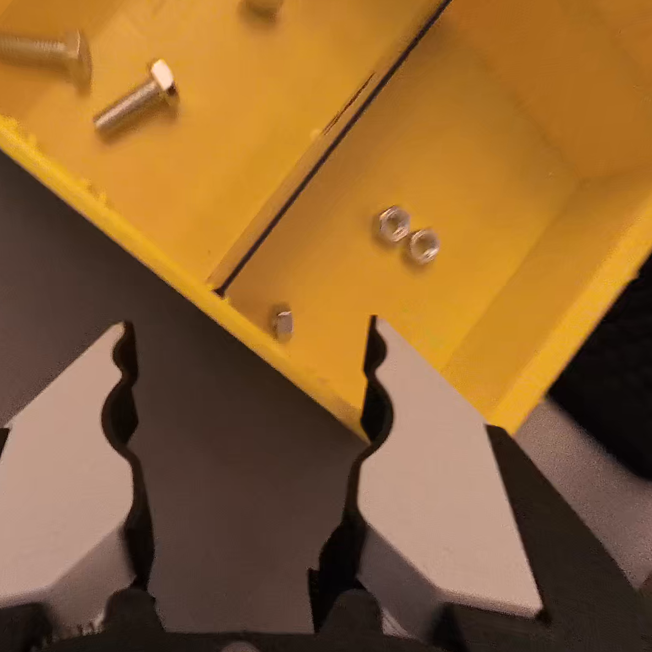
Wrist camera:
How far apart are the surface at (251, 373) and the surface at (463, 109) in real space, point to point? I need it in centimeters. Just the number.

17.6

In this picture, how far from the camera is the surface at (384, 343)? I need it in centimeters. Just the number.

12.1

I want to know how far the surface at (463, 109) is from the camera. I need it in centimeters. Just the number.

25.6

Distance of the surface at (261, 500) relative to the surface at (224, 509)? I need it in centimeters. Just the number.

2.0

